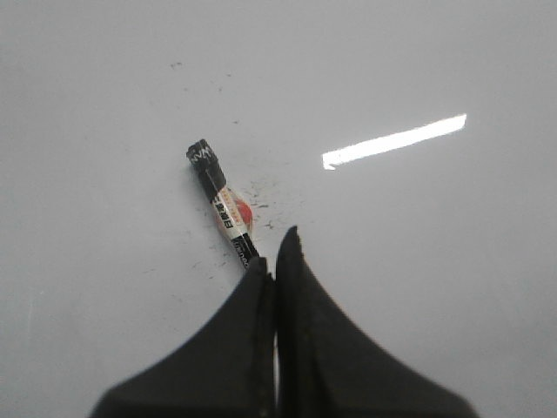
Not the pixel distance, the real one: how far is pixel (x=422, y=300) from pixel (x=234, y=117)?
Roughly 21.1 centimetres.
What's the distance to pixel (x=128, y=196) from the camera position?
Roughly 35.9 centimetres.
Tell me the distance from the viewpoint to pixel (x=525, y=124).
Roughly 33.8 centimetres.
